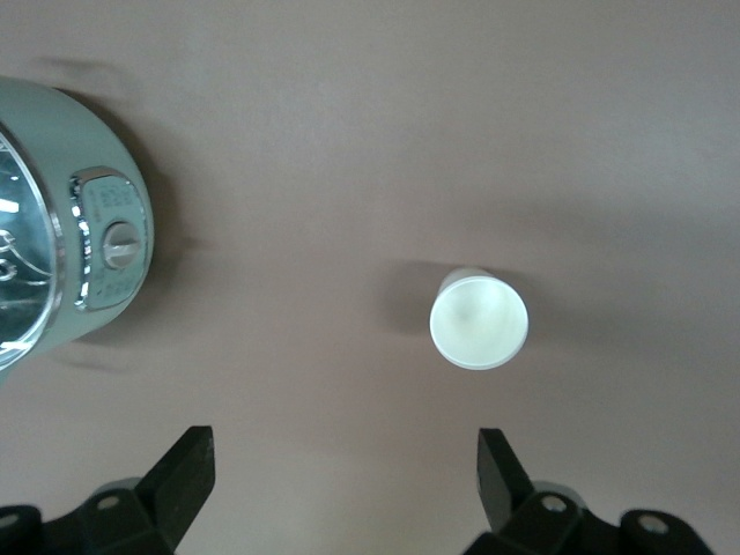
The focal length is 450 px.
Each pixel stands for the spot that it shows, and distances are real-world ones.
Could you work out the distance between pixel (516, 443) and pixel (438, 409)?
9.0 centimeters

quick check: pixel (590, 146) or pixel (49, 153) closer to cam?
pixel (49, 153)

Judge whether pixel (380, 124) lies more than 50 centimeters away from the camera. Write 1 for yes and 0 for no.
0

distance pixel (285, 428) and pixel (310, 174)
28.0 centimeters

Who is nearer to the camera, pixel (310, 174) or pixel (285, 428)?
pixel (310, 174)

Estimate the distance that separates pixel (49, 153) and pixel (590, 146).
43.7 centimeters

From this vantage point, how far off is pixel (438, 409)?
47.5 centimeters

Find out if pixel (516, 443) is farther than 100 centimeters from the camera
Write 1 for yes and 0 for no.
0

